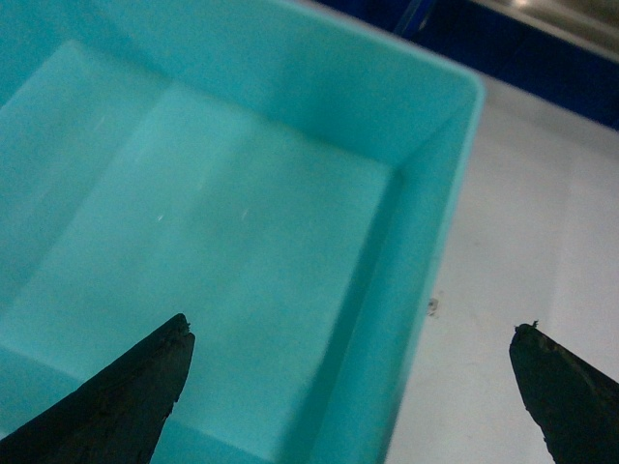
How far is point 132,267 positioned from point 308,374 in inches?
5.28

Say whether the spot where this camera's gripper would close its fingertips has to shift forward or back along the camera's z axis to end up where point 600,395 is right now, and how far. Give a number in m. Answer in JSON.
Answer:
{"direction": "back", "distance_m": 0.027}

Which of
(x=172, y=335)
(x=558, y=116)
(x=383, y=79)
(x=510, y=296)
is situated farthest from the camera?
(x=558, y=116)

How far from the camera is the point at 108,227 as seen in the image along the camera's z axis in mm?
261

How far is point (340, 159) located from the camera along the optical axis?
0.30 m

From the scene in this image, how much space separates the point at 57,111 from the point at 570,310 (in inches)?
16.26

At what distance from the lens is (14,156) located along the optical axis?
27.1cm

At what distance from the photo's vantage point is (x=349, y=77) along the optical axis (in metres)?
0.24

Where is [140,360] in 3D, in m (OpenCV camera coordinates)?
(-0.036, 0.025, 0.079)

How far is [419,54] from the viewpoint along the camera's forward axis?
0.21 m

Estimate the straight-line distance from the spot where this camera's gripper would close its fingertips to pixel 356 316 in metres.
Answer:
0.16

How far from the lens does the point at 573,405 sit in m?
0.08

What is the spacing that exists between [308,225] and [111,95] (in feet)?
0.61

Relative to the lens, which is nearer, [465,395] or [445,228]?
[445,228]

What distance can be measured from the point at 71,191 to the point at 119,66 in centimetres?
11.5

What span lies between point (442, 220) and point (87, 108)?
0.898 feet

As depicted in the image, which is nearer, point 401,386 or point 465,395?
point 401,386

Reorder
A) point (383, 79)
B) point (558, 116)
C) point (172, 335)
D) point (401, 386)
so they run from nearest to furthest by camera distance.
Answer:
point (172, 335)
point (401, 386)
point (383, 79)
point (558, 116)

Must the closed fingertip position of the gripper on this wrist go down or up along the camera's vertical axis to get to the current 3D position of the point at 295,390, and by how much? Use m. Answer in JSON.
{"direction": "down", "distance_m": 0.070}

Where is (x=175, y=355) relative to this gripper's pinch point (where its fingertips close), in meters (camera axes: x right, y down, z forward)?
(-0.043, 0.005, -0.009)

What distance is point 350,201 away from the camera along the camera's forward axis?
292mm

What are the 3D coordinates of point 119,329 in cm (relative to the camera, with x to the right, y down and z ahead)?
(-12.2, 5.5, 23.8)

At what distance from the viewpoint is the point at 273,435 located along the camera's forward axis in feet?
0.75

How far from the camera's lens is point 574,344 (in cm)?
28.0

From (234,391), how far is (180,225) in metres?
0.12

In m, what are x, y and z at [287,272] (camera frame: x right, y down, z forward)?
(-0.020, 0.022, 0.266)

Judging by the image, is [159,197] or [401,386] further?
[159,197]
